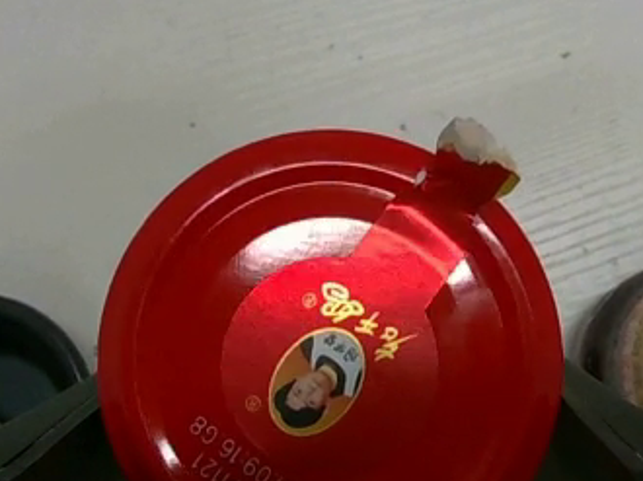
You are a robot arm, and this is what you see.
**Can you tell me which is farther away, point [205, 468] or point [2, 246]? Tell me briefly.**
It would be point [2, 246].

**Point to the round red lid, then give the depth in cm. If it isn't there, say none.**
[326, 337], 10 centimetres

